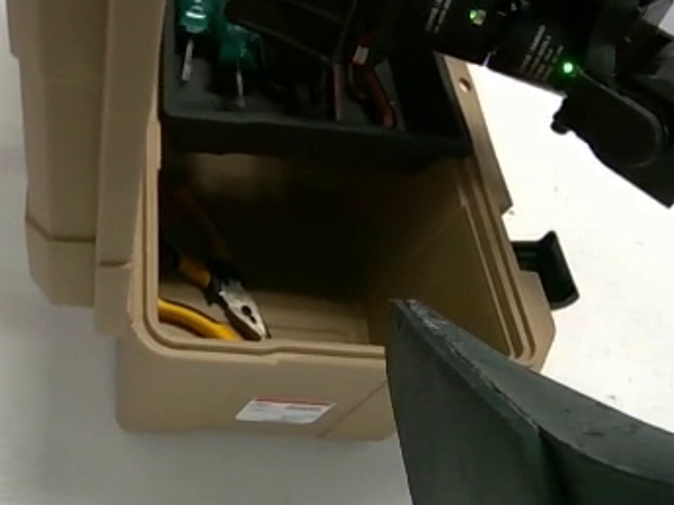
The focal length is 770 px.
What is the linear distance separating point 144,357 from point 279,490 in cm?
20.2

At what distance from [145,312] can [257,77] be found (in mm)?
229

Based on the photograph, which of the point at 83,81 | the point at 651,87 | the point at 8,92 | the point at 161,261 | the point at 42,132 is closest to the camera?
the point at 83,81

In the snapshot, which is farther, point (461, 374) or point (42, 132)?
point (42, 132)

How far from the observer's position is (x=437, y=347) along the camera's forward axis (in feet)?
0.39

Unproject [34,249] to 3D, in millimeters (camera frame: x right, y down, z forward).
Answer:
(-120, -1, 291)

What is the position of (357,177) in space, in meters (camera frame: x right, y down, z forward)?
(0.015, -0.061, 0.630)

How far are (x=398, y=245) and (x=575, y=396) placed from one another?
47.5 centimetres

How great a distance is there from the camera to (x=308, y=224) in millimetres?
653

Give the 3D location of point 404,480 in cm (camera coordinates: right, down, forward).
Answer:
(4.7, 16.4, 57.2)

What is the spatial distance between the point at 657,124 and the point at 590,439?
0.33 meters

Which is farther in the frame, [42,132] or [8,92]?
[8,92]

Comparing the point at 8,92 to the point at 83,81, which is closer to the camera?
the point at 83,81

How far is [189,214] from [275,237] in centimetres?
7.5

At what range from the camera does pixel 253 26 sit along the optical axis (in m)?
0.46

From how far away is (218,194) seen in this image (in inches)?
24.86

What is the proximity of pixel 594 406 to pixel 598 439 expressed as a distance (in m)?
0.01

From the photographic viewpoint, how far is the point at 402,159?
1.723 feet

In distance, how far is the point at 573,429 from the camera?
0.291 feet

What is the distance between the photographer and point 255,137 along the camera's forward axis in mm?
474

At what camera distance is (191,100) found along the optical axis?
0.52 metres

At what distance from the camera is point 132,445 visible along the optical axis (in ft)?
1.65

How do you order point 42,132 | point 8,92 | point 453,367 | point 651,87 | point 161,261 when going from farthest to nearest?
1. point 8,92
2. point 161,261
3. point 651,87
4. point 42,132
5. point 453,367
